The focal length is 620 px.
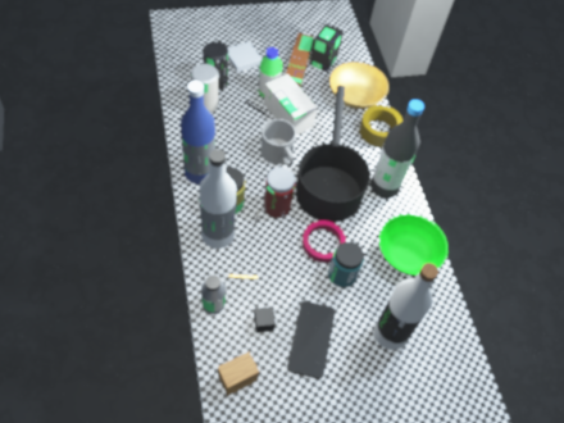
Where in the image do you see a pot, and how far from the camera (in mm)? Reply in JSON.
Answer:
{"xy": [332, 176], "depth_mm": 1545}

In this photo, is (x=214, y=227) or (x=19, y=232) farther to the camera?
(x=19, y=232)

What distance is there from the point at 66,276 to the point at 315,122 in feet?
3.456

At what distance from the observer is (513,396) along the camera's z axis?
2022 mm

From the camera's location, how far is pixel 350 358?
4.277ft

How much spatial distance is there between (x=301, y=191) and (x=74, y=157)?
1.268m

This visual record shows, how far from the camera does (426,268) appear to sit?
1.088 m

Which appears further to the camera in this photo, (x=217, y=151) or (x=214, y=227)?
(x=214, y=227)

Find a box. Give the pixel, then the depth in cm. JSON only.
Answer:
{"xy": [244, 57], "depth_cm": 171.5}

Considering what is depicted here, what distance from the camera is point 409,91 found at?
2713 mm

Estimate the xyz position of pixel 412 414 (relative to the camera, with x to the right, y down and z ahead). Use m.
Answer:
(0.262, 0.409, 1.252)

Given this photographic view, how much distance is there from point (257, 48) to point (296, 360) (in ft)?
3.017

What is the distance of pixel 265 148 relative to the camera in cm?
151.7

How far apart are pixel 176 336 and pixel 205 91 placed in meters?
0.875

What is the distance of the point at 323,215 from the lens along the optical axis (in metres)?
1.453

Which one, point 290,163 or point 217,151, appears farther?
point 290,163

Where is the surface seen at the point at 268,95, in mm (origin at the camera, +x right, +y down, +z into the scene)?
(-35, -301, 1606)

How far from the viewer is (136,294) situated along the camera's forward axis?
6.908 ft

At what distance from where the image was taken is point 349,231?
146.8 centimetres
